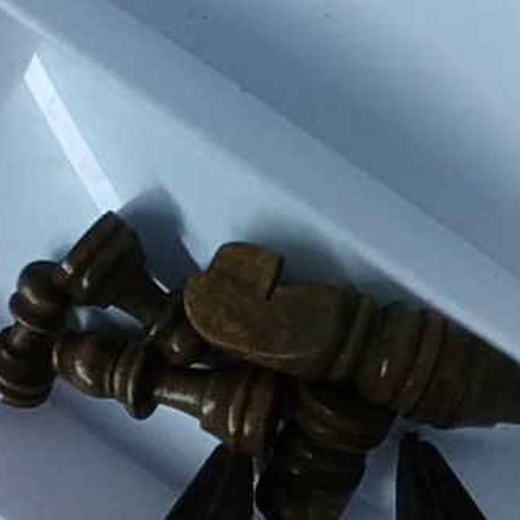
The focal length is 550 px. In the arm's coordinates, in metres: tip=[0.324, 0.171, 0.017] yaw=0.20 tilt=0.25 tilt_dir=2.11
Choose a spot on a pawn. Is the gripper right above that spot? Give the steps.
Pawn: at (314, 471)
Spot straight below the gripper: (324, 466)
Offset right in the picture ≈ 0.000 m
Offset up in the picture ≈ 0.008 m
Picture right, in the arm's axes = (cos(yaw), sin(yaw)) = (cos(0.20), sin(0.20)) = (0.980, 0.199)
Picture up, in the arm's axes = (-sin(yaw), cos(yaw)) = (-0.199, 0.980)
Move = offset right × picture right + offset up × picture up = 0.000 × (0.980, 0.199) + 0.008 × (-0.199, 0.980) = (-0.002, 0.008) m
New position = tip + move = (0.324, 0.171) + (-0.002, 0.008) = (0.322, 0.179) m
Length of the move = √((-0.002)² + 0.008²) = 0.008 m
Lined up (within 0.02 m)? 0.008 < 0.02, so yes
